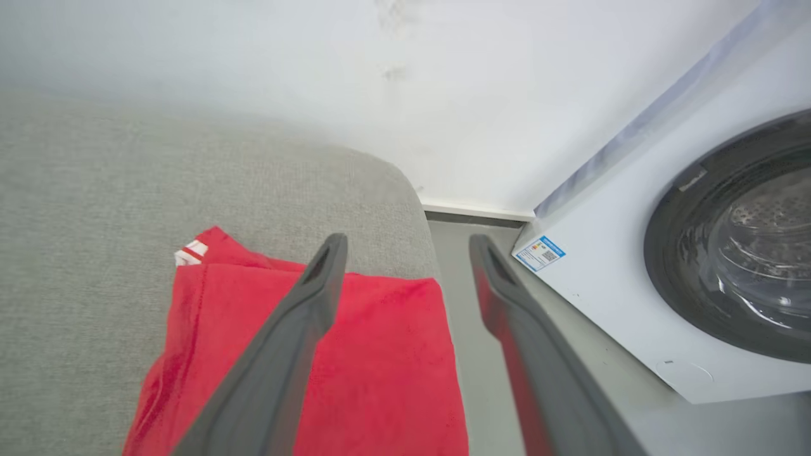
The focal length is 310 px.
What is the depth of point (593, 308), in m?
0.716
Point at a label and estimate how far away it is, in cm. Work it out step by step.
Location: (542, 254)
Edges: (525, 264), (555, 244)
Apparent span = sqrt((555 - 525)^2 + (264 - 244)^2) = 36 px
Actual span: about 8.3 cm
Depth = focal length * actual span / apparent span = 310 * 8.3 / 36 = 71.5 cm
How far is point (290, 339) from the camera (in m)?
0.068
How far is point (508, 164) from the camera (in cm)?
64.2
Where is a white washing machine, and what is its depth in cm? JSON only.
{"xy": [671, 247], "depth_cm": 54.2}
